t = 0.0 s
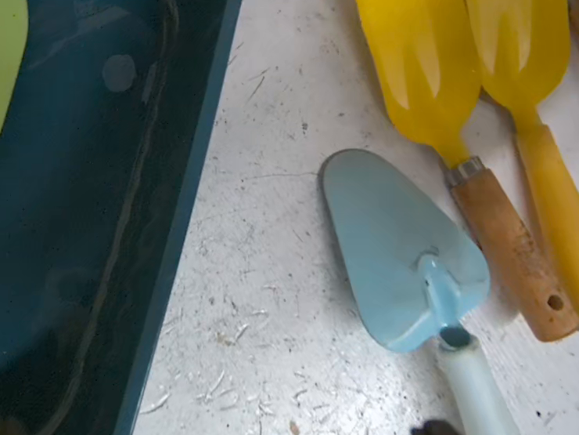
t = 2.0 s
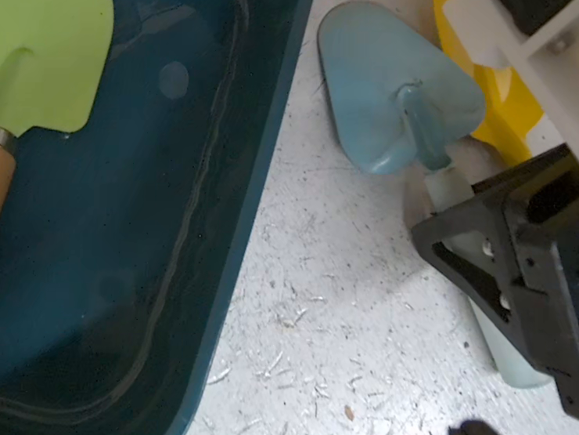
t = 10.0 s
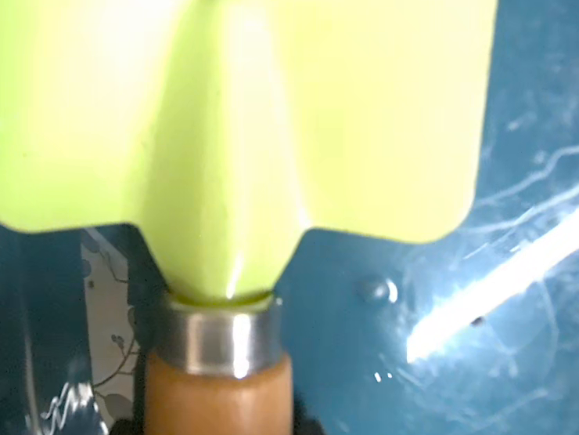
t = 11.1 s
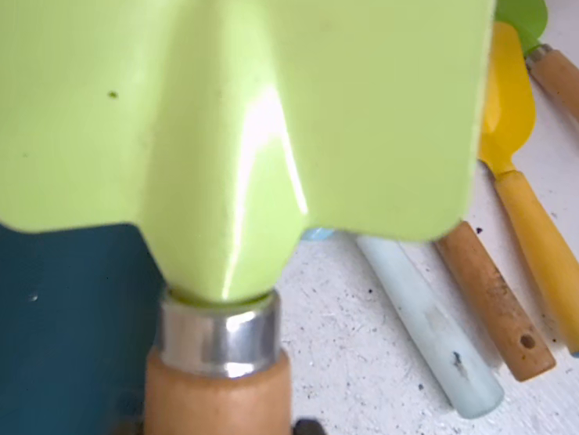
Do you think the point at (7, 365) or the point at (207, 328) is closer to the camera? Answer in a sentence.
Pretty sure it's the point at (207, 328).
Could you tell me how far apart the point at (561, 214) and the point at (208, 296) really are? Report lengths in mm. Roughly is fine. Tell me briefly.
About 345 mm, straight-line.
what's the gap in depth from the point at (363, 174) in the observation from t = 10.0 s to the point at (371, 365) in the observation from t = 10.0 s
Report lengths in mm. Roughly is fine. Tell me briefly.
26 mm.
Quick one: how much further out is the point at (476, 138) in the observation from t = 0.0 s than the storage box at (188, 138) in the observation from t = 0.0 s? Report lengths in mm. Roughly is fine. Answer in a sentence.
The point at (476, 138) in the observation from t = 0.0 s is 132 mm farther back.
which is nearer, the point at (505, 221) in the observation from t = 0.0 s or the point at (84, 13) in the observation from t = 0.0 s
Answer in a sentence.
The point at (84, 13) in the observation from t = 0.0 s is nearer the lens.
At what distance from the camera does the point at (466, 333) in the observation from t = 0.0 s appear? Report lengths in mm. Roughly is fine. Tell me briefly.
Depth: 269 mm.
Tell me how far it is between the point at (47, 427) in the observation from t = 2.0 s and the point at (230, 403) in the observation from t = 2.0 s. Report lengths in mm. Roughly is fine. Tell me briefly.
Roughly 78 mm.
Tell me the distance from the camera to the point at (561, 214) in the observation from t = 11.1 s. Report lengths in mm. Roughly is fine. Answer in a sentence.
That's 369 mm.
